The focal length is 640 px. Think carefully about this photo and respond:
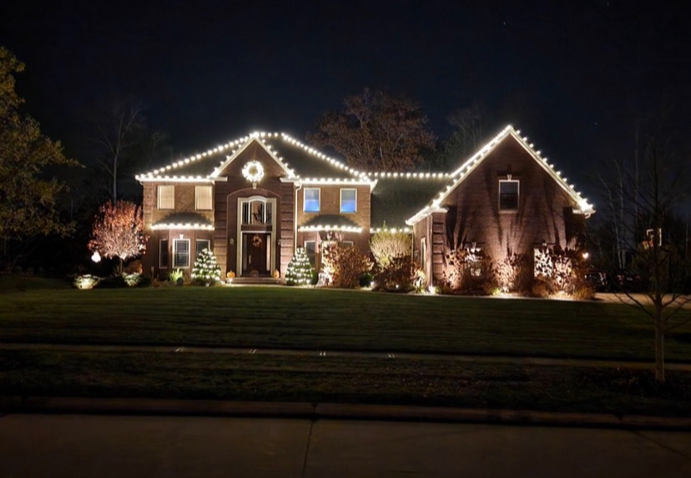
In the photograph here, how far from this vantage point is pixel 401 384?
10.2 m

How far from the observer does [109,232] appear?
3712 centimetres

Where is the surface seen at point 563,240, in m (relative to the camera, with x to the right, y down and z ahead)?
(9.92, 0.08, 29.14)

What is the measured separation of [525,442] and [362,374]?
377cm

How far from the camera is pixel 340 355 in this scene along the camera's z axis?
12.9 m

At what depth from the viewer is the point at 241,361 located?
1197cm

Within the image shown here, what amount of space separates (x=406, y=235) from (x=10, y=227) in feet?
60.0

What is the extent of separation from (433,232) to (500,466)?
2233 cm

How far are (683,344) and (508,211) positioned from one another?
1420 centimetres

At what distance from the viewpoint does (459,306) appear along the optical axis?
21031mm

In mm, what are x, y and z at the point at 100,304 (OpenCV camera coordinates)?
(-7724, 2053, 20219)

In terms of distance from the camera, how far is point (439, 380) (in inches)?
417

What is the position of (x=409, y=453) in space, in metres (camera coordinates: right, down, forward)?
(0.71, 2.40, 7.17)

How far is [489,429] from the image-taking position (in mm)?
8367

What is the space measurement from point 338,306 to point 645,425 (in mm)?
12372

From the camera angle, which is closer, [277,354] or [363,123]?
[277,354]

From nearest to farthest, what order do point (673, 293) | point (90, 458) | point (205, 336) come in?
point (90, 458)
point (673, 293)
point (205, 336)

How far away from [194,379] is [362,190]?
26218 millimetres

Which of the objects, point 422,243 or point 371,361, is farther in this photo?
point 422,243

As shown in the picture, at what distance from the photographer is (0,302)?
2120 centimetres

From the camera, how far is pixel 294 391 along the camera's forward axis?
31.7 feet

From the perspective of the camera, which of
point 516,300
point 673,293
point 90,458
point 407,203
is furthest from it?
point 407,203
